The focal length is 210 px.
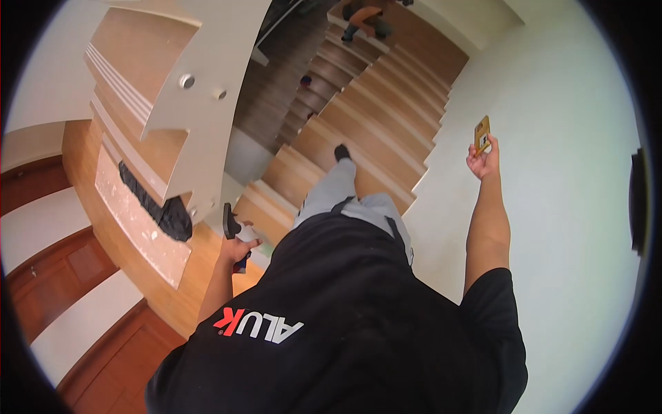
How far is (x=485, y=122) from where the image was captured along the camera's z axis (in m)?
0.50

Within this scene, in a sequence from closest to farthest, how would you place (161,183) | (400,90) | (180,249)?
(161,183) < (180,249) < (400,90)

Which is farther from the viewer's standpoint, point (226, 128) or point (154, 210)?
point (154, 210)

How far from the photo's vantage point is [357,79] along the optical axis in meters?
1.62

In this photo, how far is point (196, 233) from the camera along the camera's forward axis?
3.294 ft

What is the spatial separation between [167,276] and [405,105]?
94.98 inches

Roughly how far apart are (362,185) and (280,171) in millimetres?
517

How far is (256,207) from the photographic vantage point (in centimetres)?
106.6

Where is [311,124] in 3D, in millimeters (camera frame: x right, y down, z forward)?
(-71, -518, 1346)

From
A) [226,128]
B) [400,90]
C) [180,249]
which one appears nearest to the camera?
[226,128]

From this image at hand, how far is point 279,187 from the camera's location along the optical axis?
1.21m

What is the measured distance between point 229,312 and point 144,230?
138.7 cm

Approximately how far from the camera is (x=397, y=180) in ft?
4.80

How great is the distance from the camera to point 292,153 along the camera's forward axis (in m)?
1.29

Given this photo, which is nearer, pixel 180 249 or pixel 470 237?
pixel 470 237

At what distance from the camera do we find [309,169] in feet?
4.13

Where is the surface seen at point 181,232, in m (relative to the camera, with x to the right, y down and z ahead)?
(-0.635, 0.134, 0.801)

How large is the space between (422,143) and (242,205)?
4.946 ft

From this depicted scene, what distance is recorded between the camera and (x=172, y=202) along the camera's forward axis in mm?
739

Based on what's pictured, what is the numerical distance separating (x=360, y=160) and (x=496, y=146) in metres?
0.99

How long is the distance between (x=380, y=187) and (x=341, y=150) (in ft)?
1.19

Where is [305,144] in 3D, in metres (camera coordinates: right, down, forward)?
(-0.112, -0.377, 1.341)

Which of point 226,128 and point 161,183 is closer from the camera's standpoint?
point 161,183
